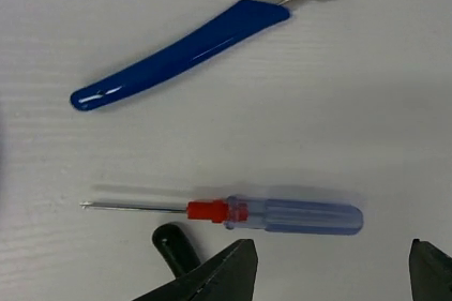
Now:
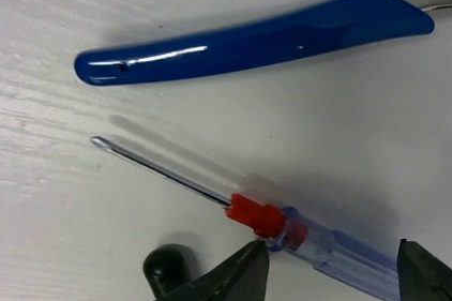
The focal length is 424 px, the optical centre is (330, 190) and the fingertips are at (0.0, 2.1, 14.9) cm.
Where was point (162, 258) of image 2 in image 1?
[164, 231]
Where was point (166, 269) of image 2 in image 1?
[168, 237]
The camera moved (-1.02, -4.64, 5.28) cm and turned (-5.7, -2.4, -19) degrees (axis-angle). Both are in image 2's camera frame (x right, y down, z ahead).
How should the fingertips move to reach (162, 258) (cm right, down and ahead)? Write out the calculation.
In image 1: (164, 231)
Lens distortion: small
Corrected for the turn = (164, 231) rotated by (5.7, 2.4, 19) degrees = (186, 137)
Disparity in y = 137 - 258 = -121 px
Pixels from centre = 137 - 190 = -53 px
Depth = (focal length · move down - pixels from centre · move ahead) / disparity = (424 · (-4.64) - (-53) · 5.28) / (-121) = (-1967.36 - (-279.84)) / (-121) = -1687.52 / (-121) = 13.9 cm
Right of the camera = (x - centre x) · depth / focal length = (162 - 330) · 13.9 / 424 = -5.5 cm
Down from the camera = (y - centre y) · depth / focal length = (258 - 190) · 13.9 / 424 = 2.2 cm
Offset = (right, down, depth) - fingertips = (-5.5, 2.2, 13.9) - (0.0, 2.1, 14.9) = (-5.5, 0.1, -1.0) cm
Between the fingers? no
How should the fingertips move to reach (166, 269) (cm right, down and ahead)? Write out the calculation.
In image 1: (168, 237)
Lens distortion: small
Corrected for the turn = (168, 237) rotated by (5.7, 2.4, 19) degrees = (188, 144)
Disparity in y = 144 - 269 = -125 px
Pixels from centre = 144 - 190 = -46 px
Depth = (focal length · move down - pixels from centre · move ahead) / disparity = (424 · (-4.64) - (-46) · 5.28) / (-125) = (-1967.36 - (-242.88)) / (-125) = -1724.48 / (-125) = 13.8 cm
Right of the camera = (x - centre x) · depth / focal length = (166 - 330) · 13.8 / 424 = -5.3 cm
Down from the camera = (y - centre y) · depth / focal length = (269 - 190) · 13.8 / 424 = 2.6 cm
Offset = (right, down, depth) - fingertips = (-5.3, 2.6, 13.8) - (0.0, 2.1, 14.9) = (-5.3, 0.5, -1.1) cm
Between the fingers? no
